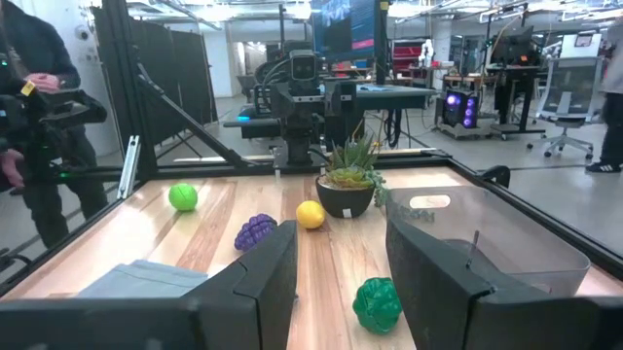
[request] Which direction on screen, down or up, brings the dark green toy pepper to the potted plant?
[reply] up
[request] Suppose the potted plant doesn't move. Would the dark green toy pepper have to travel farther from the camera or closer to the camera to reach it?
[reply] farther
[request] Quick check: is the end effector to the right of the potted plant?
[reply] No.
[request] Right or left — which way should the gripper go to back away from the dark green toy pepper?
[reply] left
